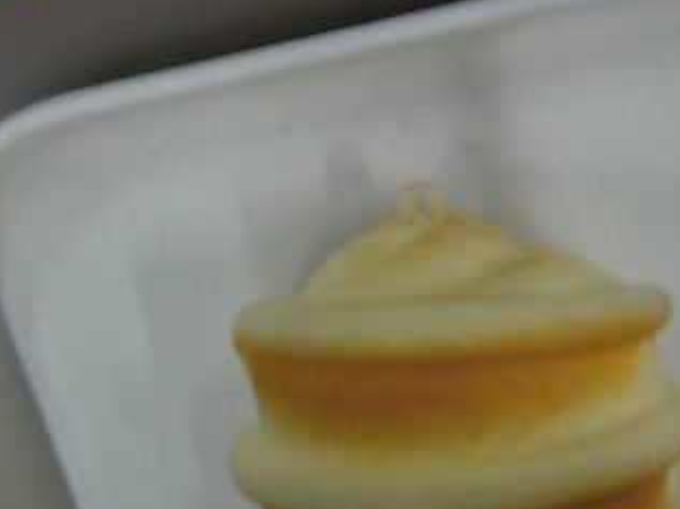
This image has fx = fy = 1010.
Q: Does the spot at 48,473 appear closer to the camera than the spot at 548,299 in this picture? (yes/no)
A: no
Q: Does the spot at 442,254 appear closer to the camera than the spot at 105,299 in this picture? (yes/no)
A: yes
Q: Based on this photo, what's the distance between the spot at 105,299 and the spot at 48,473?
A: 3.0 cm
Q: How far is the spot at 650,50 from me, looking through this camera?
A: 14.2 cm
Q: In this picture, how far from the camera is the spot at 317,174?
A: 14.7 cm
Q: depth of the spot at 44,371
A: 15.6 cm
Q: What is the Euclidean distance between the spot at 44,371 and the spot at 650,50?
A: 10.2 cm
